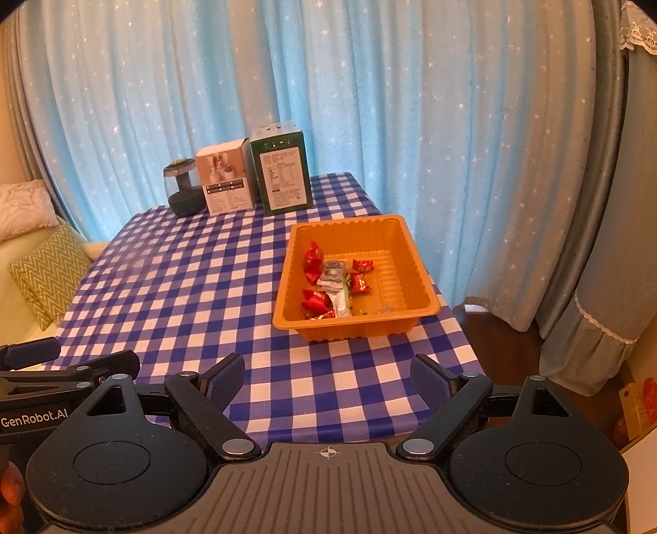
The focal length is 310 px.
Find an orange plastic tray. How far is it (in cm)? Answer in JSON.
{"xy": [400, 282], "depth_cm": 51.5}
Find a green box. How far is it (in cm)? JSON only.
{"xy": [277, 145], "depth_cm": 66.5}
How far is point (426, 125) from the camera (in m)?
0.867
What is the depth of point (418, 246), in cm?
117.3
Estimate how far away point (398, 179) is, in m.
1.014
